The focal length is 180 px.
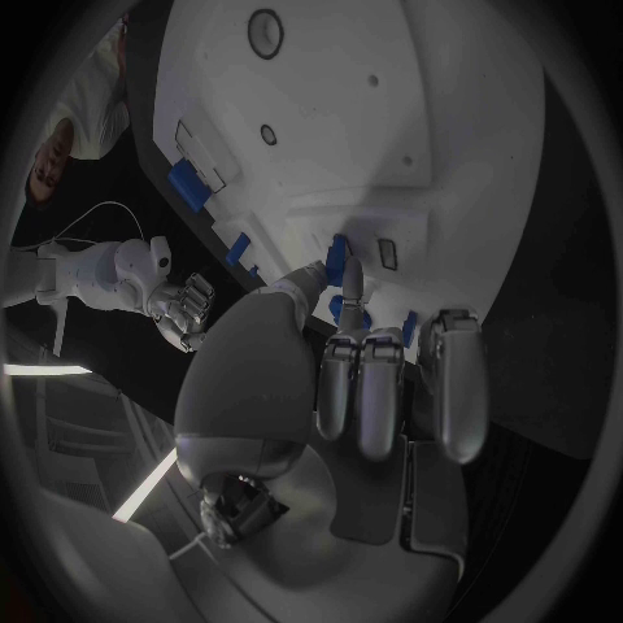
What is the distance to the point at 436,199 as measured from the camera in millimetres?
69

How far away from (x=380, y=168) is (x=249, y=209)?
158 millimetres

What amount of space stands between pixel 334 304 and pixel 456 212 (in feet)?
0.51

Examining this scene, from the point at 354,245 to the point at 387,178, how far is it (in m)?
0.05

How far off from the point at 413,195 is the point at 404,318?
110 mm

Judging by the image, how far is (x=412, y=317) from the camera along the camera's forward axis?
145 mm

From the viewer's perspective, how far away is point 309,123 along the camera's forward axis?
6.9 centimetres

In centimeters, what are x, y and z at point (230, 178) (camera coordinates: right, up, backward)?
(-7.4, 9.5, -13.1)

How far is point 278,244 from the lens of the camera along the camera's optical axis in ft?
0.67

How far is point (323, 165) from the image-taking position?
8.5 centimetres

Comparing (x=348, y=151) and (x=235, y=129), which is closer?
(x=348, y=151)

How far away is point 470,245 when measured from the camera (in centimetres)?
7.1

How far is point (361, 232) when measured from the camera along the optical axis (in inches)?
4.27

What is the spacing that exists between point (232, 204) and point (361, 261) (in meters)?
0.17

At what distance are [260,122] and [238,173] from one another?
2.57 inches

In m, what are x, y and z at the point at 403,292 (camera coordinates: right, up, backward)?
(0.074, 0.013, -0.138)

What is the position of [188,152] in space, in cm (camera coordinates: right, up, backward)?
(-12.2, 12.5, -12.0)

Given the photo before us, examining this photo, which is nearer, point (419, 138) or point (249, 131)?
point (419, 138)

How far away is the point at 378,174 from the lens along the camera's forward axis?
0.237ft

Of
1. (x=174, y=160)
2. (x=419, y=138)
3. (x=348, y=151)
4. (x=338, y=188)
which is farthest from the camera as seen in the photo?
(x=174, y=160)

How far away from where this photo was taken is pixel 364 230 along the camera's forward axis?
106 mm

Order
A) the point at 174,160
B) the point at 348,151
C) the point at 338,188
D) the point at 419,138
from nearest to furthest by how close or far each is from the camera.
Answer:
the point at 419,138 → the point at 348,151 → the point at 338,188 → the point at 174,160

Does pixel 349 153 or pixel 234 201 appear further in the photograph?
pixel 234 201
